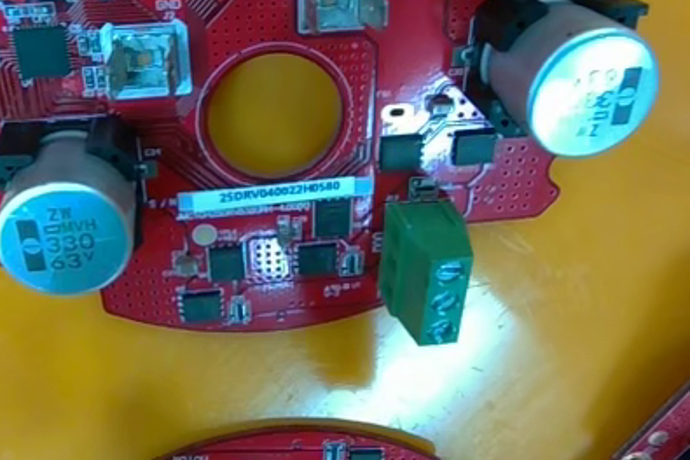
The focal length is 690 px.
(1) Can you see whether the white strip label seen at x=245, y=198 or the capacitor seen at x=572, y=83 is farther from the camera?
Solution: white strip label
